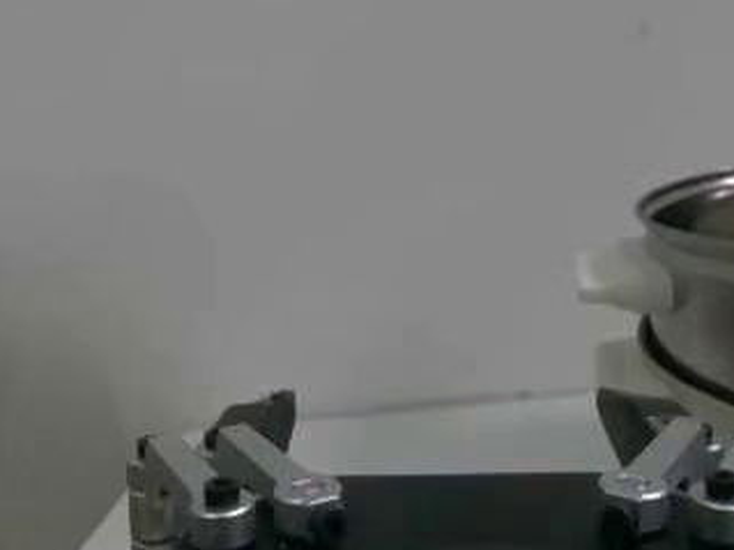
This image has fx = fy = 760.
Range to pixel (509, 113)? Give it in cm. It's about 66.2 cm away.
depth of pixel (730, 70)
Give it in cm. Pixel (730, 70) sits about 63.2 cm away.
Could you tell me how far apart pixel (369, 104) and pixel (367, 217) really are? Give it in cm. They're about 10.3 cm apart.
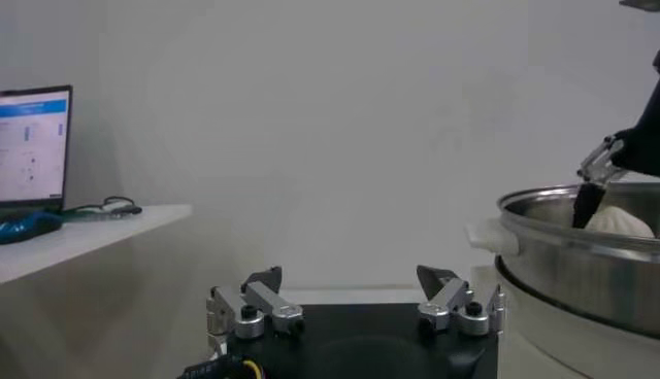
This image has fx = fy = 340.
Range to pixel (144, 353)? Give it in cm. It's about 82.5 cm away.
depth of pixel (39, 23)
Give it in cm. Pixel (39, 23) sits about 75.3 cm away.
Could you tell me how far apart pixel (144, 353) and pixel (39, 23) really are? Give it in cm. They're about 80.3 cm apart.
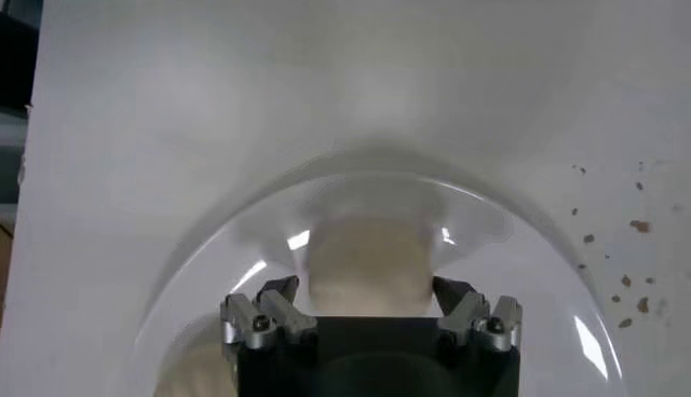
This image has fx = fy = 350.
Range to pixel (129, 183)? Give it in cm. It's about 25.0 cm away.
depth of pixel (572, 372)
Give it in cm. Pixel (572, 372) sits about 24.3 cm away.
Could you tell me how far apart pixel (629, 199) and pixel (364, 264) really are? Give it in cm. They're about 20.5 cm apart.
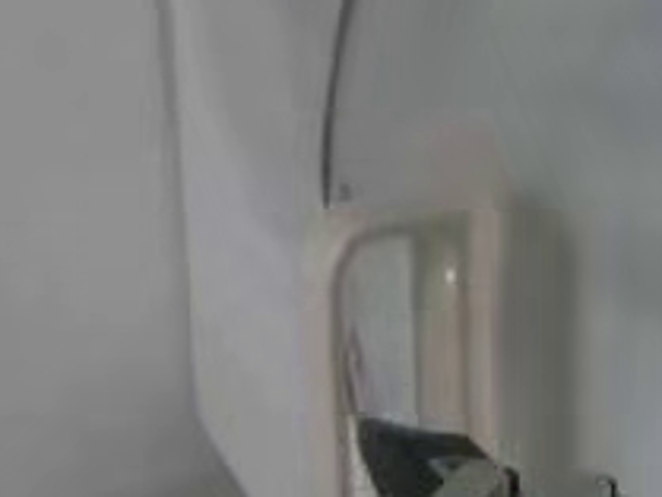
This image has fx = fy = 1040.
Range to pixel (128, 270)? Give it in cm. It's about 66.6 cm away.
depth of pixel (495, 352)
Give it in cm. Pixel (495, 352) sits about 32.7 cm away.
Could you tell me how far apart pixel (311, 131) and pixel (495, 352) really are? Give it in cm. They're about 14.6 cm apart.
